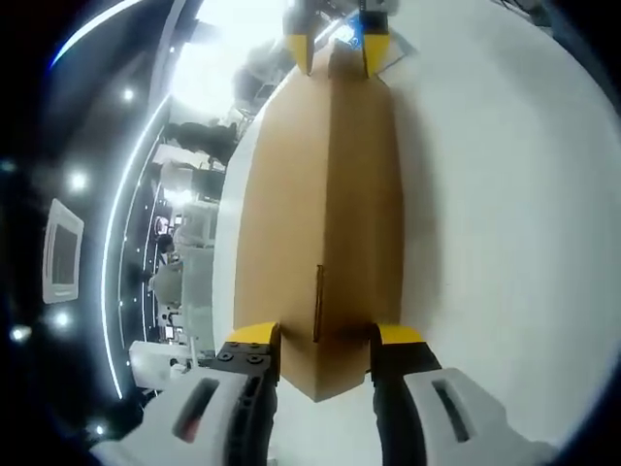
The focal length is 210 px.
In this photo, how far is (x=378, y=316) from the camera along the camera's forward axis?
130mm

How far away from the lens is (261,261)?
15.5 centimetres

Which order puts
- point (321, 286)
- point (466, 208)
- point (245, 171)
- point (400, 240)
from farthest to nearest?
point (245, 171) > point (400, 240) > point (466, 208) > point (321, 286)

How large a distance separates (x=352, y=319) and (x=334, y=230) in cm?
5.3

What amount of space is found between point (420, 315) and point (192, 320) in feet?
3.40

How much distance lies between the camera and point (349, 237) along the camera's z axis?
0.12 meters

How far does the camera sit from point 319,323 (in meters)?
0.10

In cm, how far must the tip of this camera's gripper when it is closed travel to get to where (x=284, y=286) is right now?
2.8

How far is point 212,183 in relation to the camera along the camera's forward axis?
7.205ft

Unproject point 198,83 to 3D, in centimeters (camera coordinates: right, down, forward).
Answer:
(-198.0, -246.9, 214.5)

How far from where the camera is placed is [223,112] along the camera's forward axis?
2.58 meters

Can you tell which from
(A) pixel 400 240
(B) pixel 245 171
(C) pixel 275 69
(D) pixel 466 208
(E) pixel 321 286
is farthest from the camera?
(C) pixel 275 69

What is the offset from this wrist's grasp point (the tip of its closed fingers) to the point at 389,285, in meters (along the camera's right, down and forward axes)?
(0.053, -0.014, 0.019)

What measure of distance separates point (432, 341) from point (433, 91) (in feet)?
0.78

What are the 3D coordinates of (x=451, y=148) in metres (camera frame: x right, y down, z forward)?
(0.112, -0.076, 0.139)

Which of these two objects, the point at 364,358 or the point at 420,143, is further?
the point at 420,143

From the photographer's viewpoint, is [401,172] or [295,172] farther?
[401,172]

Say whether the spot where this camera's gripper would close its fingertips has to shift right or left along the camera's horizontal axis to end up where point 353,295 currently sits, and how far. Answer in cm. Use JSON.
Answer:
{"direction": "right", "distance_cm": 2.1}

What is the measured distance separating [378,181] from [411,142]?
0.245 feet

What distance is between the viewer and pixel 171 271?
1.86 meters

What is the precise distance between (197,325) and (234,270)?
0.55 m

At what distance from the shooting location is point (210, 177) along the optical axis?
217.7cm

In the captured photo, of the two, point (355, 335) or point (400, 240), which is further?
point (400, 240)

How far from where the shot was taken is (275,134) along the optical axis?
18.3 centimetres

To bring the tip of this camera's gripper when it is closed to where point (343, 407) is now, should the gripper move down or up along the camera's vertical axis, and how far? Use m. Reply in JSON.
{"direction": "down", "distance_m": 0.151}

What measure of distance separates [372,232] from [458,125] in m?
0.13

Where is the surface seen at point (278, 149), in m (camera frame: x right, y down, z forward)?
(-0.038, -0.077, 0.167)
